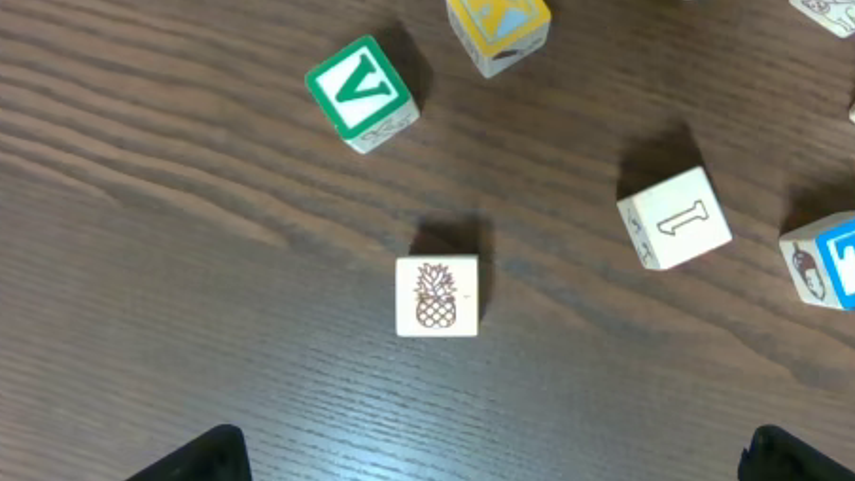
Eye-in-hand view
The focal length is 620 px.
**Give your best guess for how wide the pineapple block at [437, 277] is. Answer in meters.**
0.030 m

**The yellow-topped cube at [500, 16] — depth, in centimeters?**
22.8 cm

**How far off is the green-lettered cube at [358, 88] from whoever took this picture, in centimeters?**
22.8 cm

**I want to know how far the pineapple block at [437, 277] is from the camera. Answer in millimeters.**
228 mm

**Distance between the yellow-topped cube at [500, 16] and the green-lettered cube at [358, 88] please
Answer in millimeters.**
59 mm

